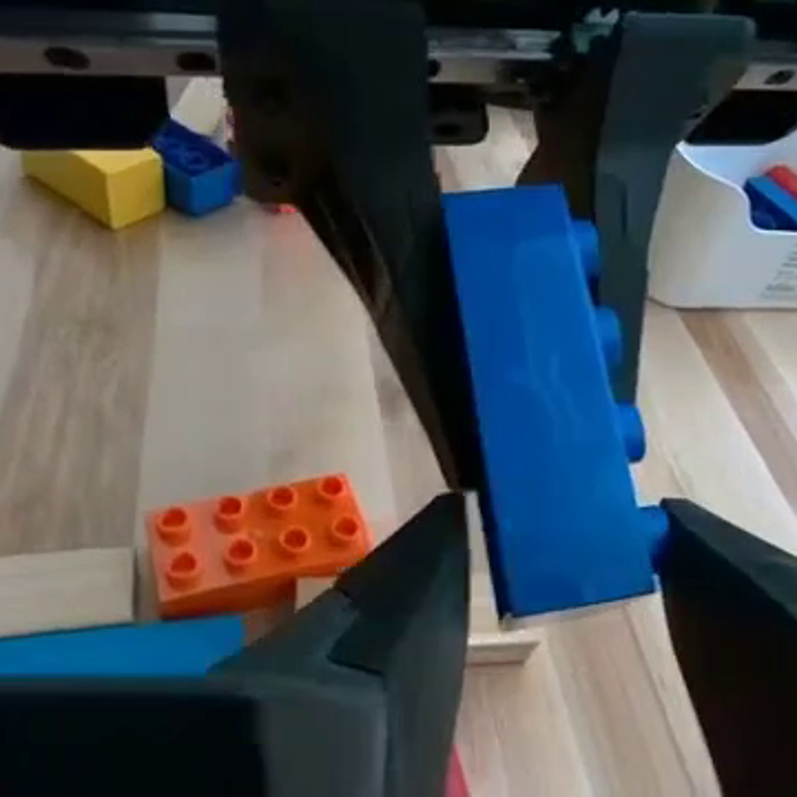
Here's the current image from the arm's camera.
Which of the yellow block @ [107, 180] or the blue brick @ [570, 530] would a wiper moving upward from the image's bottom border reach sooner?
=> the blue brick
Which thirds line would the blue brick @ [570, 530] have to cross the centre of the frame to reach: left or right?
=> left
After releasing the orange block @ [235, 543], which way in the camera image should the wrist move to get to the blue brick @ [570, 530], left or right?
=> right
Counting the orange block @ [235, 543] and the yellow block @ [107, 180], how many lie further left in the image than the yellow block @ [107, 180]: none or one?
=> none
